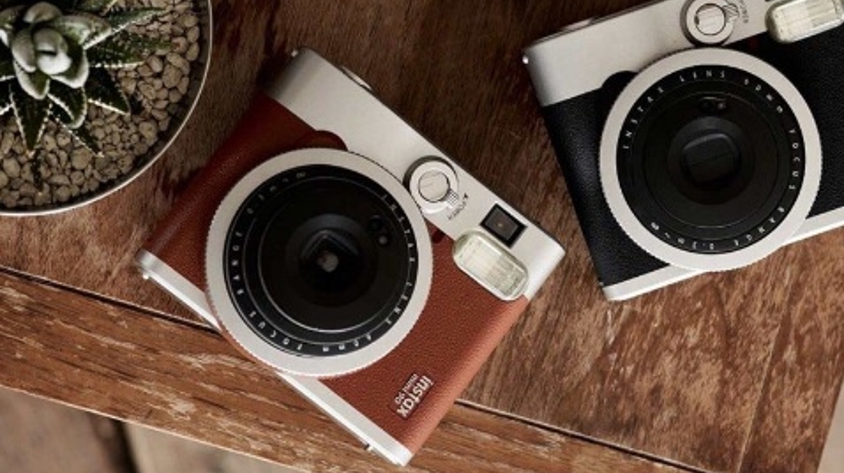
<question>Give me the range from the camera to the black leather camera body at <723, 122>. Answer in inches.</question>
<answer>~26.6 inches</answer>
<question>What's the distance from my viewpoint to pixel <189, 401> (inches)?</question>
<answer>~27.9 inches</answer>
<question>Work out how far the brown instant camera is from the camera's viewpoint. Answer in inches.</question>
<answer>~26.3 inches</answer>
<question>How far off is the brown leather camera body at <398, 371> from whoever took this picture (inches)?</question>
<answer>~26.7 inches</answer>
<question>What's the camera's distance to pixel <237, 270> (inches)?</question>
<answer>~25.8 inches</answer>
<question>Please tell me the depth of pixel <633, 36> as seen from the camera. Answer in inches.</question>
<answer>~26.8 inches</answer>
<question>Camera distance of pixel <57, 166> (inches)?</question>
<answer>~26.4 inches</answer>
